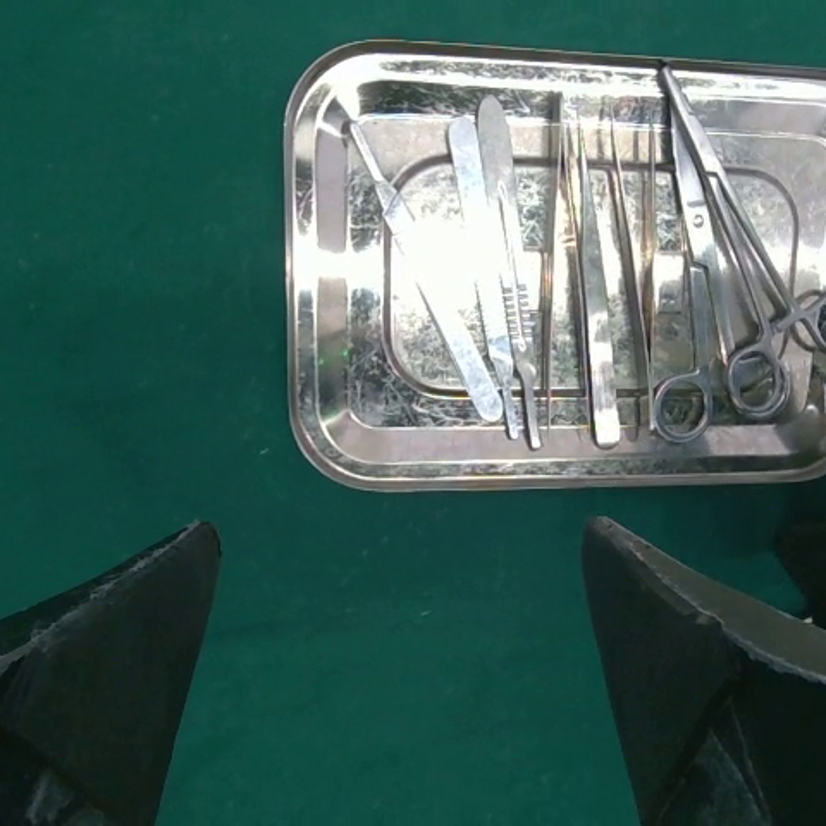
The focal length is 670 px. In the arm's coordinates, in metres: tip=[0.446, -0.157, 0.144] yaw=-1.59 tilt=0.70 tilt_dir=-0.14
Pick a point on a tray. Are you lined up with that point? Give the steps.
Tray: at (811, 141)
Going straight down, the gripper lands at: (382, 433)
Offset right in the image ≈ 0.175 m
Offset up in the image ≈ 0.119 m
Image right, in the arm's axes = (cos(yaw), sin(yaw)) = (cos(-1.59), sin(-1.59)) = (-0.019, -1.000)
Image up, in the arm's axes = (-sin(yaw), cos(yaw)) = (1.000, -0.019)
Move = offset right × image right + offset up × image up = 0.175 × (-0.019, -1.000) + 0.119 × (1.000, -0.019) = (0.116, -0.177) m
Target = tip + move = (0.446, -0.157) + (0.116, -0.177) = (0.562, -0.334) m
Distance to move = √(0.116² + (-0.177)²) = 0.212 m
Lined up (within 0.02 m)? 0.212 ≥ 0.02, so no
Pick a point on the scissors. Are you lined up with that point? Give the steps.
Scissors: at (811, 314)
Going straight down, the gripper lands at: (382, 433)
Offset right in the image ≈ 0.180 m
Offset up in the image ≈ 0.049 m
Image right, in the arm's axes = (cos(yaw), sin(yaw)) = (cos(-1.59), sin(-1.59)) = (-0.019, -1.000)
Image up, in the arm's axes = (-sin(yaw), cos(yaw)) = (1.000, -0.019)
Move = offset right × image right + offset up × image up = 0.180 × (-0.019, -1.000) + 0.049 × (1.000, -0.019) = (0.046, -0.181) m
Target = tip + move = (0.446, -0.157) + (0.046, -0.181) = (0.492, -0.338) m
Distance to move = √(0.046² + (-0.181)²) = 0.187 m
Lined up (within 0.02 m)? 0.187 ≥ 0.02, so no
